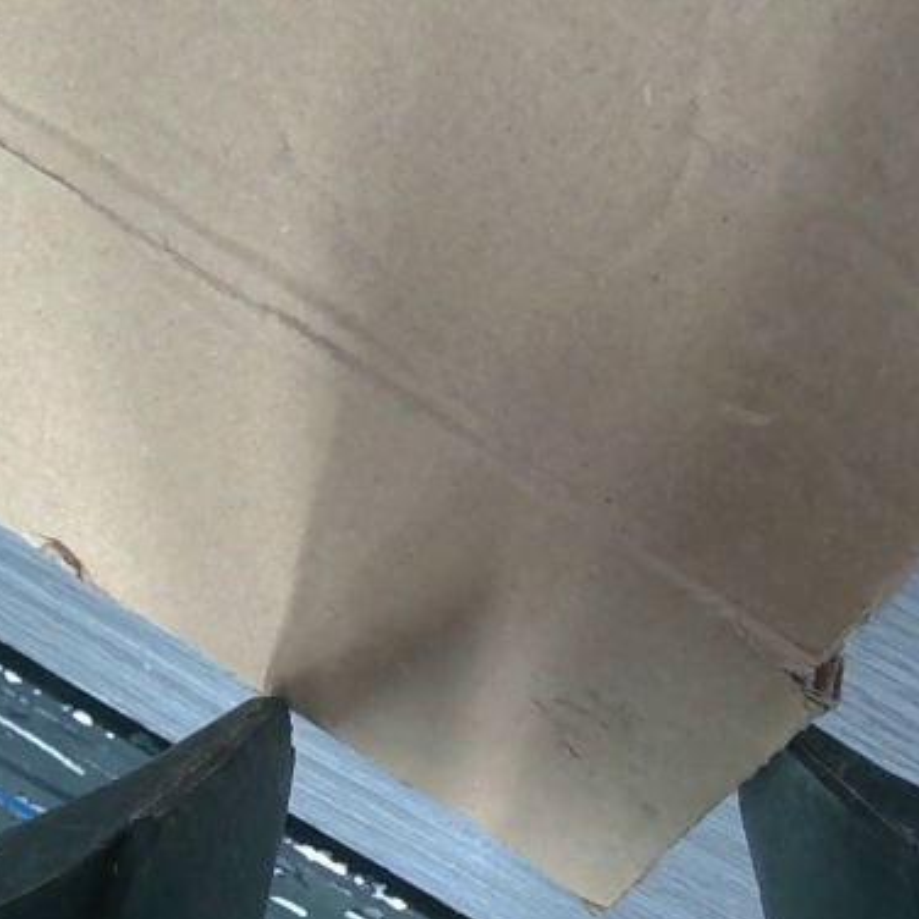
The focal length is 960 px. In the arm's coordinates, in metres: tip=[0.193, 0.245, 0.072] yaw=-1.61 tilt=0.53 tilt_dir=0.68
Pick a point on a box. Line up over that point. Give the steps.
Box: at (499, 365)
Going straight down, the gripper lands at: (503, 710)
Offset right in the picture ~ 0.009 m
Offset up in the picture ~ 0.060 m
Picture right, in the arm's axes = (cos(yaw), sin(yaw)) = (cos(-1.61), sin(-1.61)) = (-0.039, -0.999)
Picture up, in the arm's axes = (-sin(yaw), cos(yaw)) = (0.999, -0.039)
Move = offset right * picture right + offset up * picture up = 0.009 * (-0.039, -0.999) + 0.060 * (0.999, -0.039) = (0.060, -0.011) m
Goal = tip + move = (0.193, 0.245) + (0.060, -0.011) = (0.253, 0.234) m
Length of the move = sqrt(0.060**2 + (-0.011)**2) = 0.061 m
Lined up already (within 0.02 m)? 0.061 >= 0.02, so no
